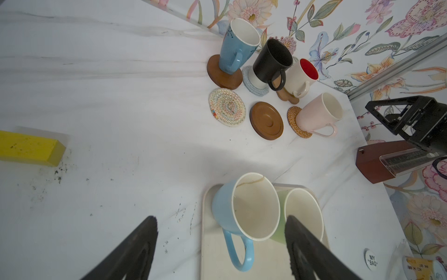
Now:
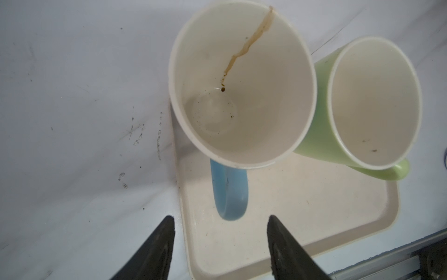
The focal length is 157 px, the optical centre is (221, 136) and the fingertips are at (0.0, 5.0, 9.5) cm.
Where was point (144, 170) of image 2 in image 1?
[179, 241]
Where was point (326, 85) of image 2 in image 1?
[283, 205]
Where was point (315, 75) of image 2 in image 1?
[279, 202]
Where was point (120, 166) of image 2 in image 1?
[166, 236]
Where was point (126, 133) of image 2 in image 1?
[174, 213]
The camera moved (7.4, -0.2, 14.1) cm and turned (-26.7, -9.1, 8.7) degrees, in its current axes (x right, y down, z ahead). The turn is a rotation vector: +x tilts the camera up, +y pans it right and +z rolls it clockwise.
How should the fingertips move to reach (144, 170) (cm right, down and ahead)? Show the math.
Same point in image 1: (179, 241)
Lens distortion: small
Corrected for the turn = (179, 241) rotated by (26.7, 9.1, -8.7) degrees = (218, 157)
Disparity in x = 218 - 144 = 74 px
Pixels from centre = 218 - 221 = -3 px
Depth = (focal length * move right - pixels from centre * move ahead) / disparity = (157 * 7.4 - (-3) * 14.1) / 74 = (1161.8 - (-42.3)) / 74 = 1204.1 / 74 = 16.3 cm
Right of the camera ≈ -8.0 cm
Down from the camera ≈ 3.3 cm
Offset = (right, down, depth) - fingertips = (-8.0, 3.3, 16.3) - (0.0, 5.0, 9.5) = (-8.0, -1.7, 6.8) cm
Would the fingertips close on that exact spot? no
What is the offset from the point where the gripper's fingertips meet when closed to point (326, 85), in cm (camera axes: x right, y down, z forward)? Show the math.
Same point in image 1: (283, 205)
Lens distortion: small, but non-square pixels can throw off triangulation
Depth by eye ≈ 9.6 cm
Right of the camera ≈ 6.4 cm
Down from the camera ≈ -2.9 cm
Offset = (right, down, depth) - fingertips = (6.4, -2.9, 9.6) - (0.0, 5.0, 9.5) = (6.4, -7.9, 0.1) cm
Would the fingertips close on that exact spot? no
